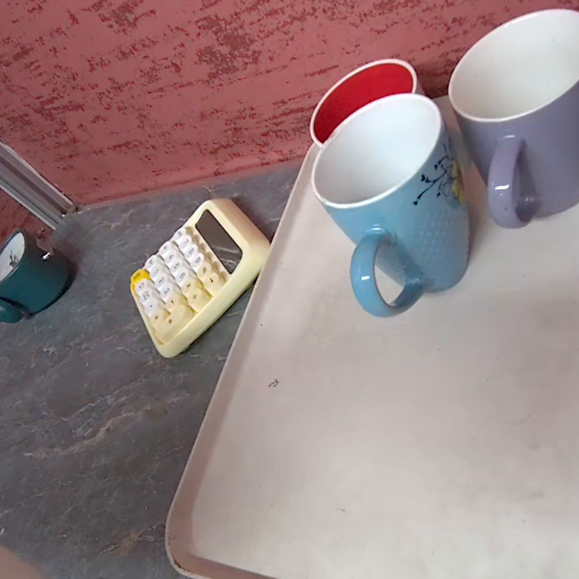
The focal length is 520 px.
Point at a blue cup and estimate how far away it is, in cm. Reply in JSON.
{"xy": [406, 194], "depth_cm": 27.4}
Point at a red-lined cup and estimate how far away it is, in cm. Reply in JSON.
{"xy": [381, 79], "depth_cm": 38.9}
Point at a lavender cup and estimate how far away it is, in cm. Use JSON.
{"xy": [560, 166], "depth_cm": 30.8}
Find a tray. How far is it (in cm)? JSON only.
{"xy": [391, 495], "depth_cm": 29.8}
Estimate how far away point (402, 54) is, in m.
0.43
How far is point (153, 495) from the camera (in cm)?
38.6
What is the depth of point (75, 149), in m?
0.66
